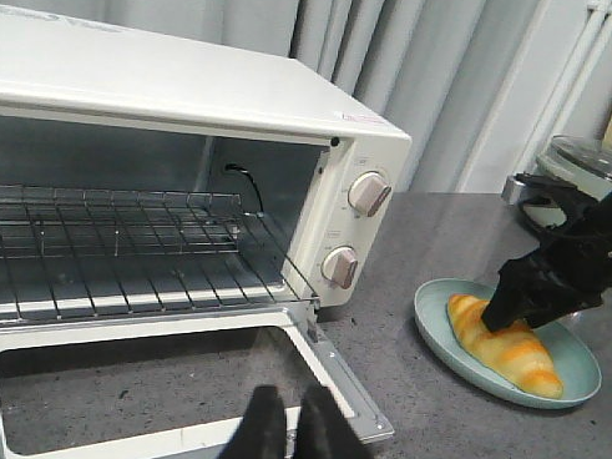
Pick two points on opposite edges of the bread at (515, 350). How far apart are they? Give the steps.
Real size ≈ 13.6 cm
Edges: (448, 305), (562, 381)
Size in the image = √((562 − 448)² + (381 − 305)²) = 137 px
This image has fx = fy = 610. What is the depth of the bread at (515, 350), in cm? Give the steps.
Depth = focal length × real size ÷ size in the image = 610 × 13.6 ÷ 137 = 60.6 cm
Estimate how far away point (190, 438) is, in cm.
38.4
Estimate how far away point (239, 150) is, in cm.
62.5
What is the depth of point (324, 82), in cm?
59.3
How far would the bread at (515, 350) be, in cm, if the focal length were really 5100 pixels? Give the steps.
Depth = focal length × real size ÷ size in the image = 5100 × 13.6 ÷ 137 = 506.3 cm
